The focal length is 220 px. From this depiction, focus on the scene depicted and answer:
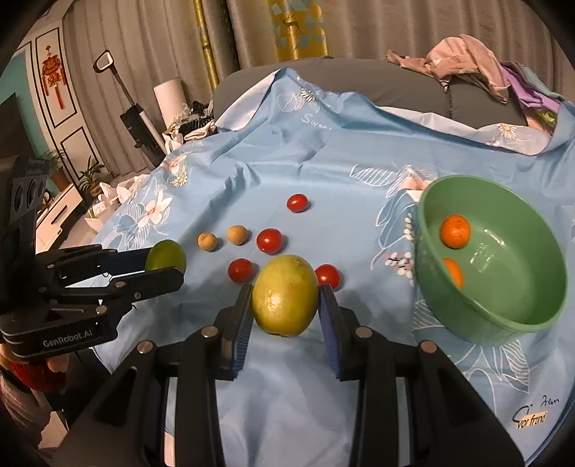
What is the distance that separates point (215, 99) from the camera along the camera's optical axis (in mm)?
659

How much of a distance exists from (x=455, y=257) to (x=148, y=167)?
2.11 metres

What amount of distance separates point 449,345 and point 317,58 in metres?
0.76

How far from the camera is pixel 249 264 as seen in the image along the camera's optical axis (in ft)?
0.78

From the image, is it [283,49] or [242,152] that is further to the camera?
[283,49]

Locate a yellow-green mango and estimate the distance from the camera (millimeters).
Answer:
(284, 295), 98 millimeters

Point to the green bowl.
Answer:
(531, 323)

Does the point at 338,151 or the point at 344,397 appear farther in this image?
the point at 338,151

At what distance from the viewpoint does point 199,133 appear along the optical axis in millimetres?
666

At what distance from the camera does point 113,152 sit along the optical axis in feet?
5.17

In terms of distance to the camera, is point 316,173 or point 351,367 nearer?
point 351,367

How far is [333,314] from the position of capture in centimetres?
8.9

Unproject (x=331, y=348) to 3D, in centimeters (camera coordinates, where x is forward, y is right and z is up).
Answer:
(7.9, 1.7, -4.6)

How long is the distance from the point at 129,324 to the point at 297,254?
0.22 m

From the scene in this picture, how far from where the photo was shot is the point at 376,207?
0.971 feet

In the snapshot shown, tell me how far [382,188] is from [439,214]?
0.10 meters

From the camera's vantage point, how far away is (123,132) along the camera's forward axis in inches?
55.21

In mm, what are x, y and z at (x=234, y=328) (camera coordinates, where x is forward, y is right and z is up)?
(79, -21, -37)

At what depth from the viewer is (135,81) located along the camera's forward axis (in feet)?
3.23
